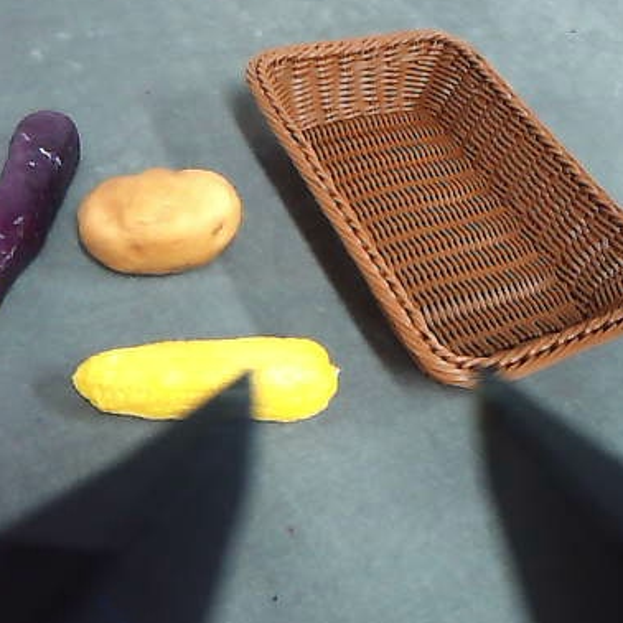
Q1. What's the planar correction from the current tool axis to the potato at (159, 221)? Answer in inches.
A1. 4.6in to the left, then 2.6in down

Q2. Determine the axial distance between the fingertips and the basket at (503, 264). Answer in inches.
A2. 14.4in

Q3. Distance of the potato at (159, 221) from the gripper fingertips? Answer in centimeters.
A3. 31.6cm

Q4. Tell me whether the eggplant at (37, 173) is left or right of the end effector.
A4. left

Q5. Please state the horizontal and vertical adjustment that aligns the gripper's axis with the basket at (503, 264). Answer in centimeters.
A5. 9.5cm to the right, then 12.5cm down

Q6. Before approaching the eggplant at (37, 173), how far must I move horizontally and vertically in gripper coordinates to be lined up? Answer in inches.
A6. 7.7in to the left, then 1.9in down

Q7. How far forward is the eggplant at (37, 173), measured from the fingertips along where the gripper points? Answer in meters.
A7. 0.317m

